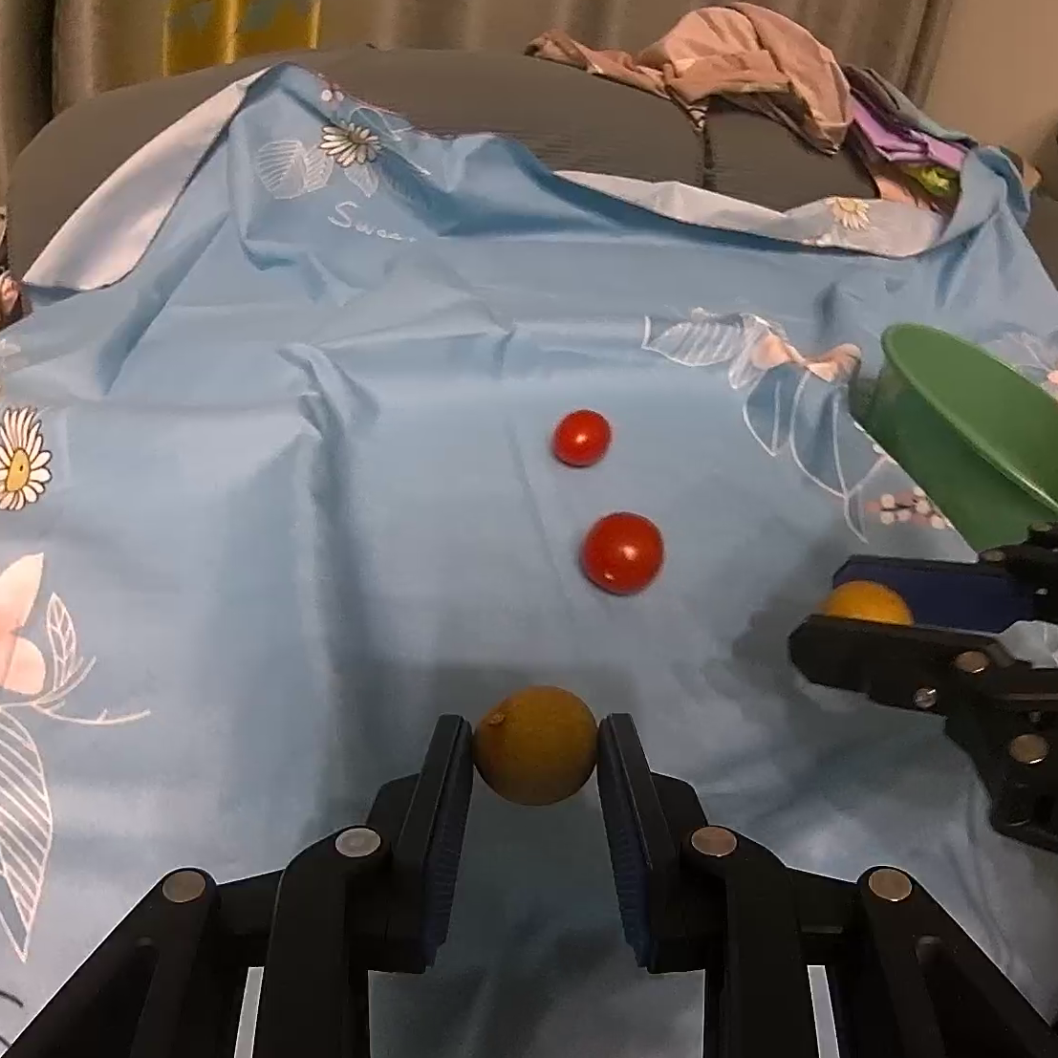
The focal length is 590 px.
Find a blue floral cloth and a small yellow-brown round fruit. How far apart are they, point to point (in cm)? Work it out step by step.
Blue floral cloth: pixel (254, 518), depth ≈ 20.1 cm
Small yellow-brown round fruit: pixel (533, 754), depth ≈ 10.7 cm
Gap in the image plane ≈ 11.9 cm
Depth gap = 20.1 - 10.7 = 9.4 cm
Total distance = √(gap in the image plane² + depth gap²) = √(11.9² + 9.4²) = 15.2 cm
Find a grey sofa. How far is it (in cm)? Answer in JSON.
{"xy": [637, 130], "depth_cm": 49.0}
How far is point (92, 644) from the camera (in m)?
0.170
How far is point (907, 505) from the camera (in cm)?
24.8
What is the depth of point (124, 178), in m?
0.329
